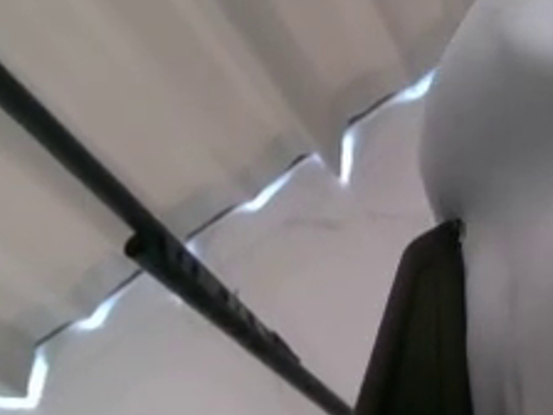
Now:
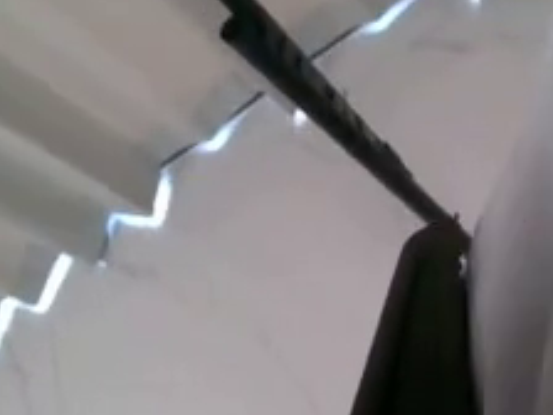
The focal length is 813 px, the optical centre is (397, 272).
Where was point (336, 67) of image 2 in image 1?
[215, 247]
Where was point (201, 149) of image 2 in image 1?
[79, 327]
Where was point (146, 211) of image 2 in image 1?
[20, 392]
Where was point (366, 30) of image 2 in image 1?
[242, 210]
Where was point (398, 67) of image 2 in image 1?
[276, 246]
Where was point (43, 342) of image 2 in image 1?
out of view
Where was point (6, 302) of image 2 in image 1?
out of view
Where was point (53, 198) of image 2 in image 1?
out of view
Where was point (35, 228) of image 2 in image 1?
out of view
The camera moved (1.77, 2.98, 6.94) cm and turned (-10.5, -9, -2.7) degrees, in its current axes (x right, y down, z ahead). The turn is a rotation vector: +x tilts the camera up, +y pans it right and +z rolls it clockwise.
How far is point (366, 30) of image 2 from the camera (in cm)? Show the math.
Same point in image 1: (242, 210)
Lens distortion: small
With the camera's turn undone = (242, 210) rotated by (10.5, 9, 2.7) degrees = (376, 54)
Disparity in y = 54 - 30 = 24 px
Pixels from centre = 54 - 272 = -218 px
Depth = (focal length × move down - pixels from centre × move ahead) / disparity = (813 × 2.98 - (-218) × 6.94) / 24 = (2422.74 - (-1512.92)) / 24 = 3935.66 / 24 = 164.0 cm
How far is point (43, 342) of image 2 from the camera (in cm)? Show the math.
Same point in image 1: out of view, so can't triangulate
Estimated depth ≈ 171.3 cm
